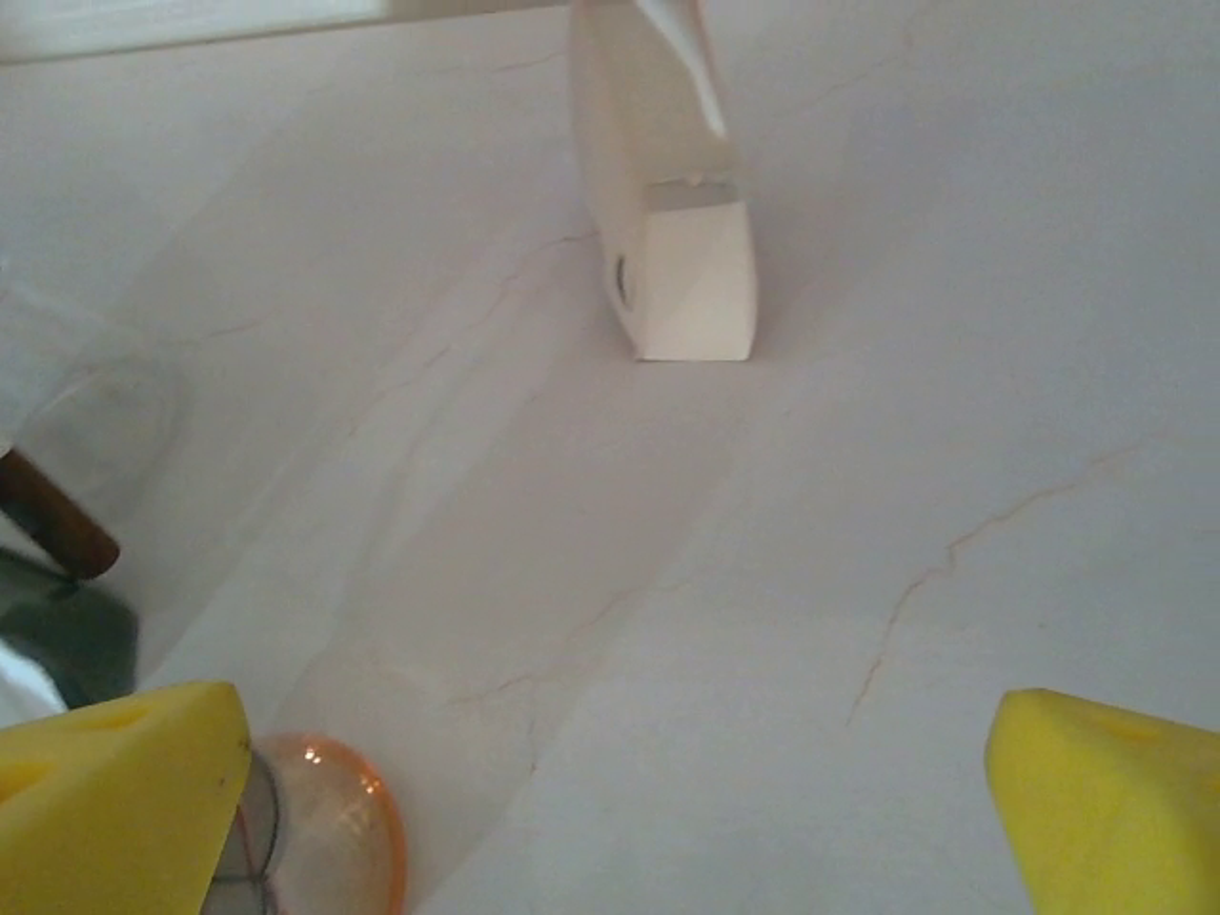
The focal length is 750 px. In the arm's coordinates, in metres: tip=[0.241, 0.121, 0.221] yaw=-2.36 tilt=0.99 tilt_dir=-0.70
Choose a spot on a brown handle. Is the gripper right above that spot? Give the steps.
Brown handle: pixel (35, 504)
Spot straight below the gripper: (687, 829)
Error right in the image ≈ -0.261 m
Error up in the image ≈ 0.116 m
Image right, in the arm's axes = (cos(yaw), sin(yaw)) = (cos(-2.36), sin(-2.36)) = (-0.710, -0.704)
Image up, in the arm's axes = (-sin(yaw), cos(yaw)) = (0.704, -0.710)
Move = error right · image right + error up · image up = -0.261 · (-0.710, -0.704) + 0.116 · (0.704, -0.710) = (0.267, 0.101) m
New position = tip + move = (0.241, 0.121) + (0.267, 0.101) = (0.508, 0.222) m
Length of the move = √(0.267² + 0.101²) = 0.285 m
Lined up (within 0.02 m)? 0.285 ≥ 0.02, so no
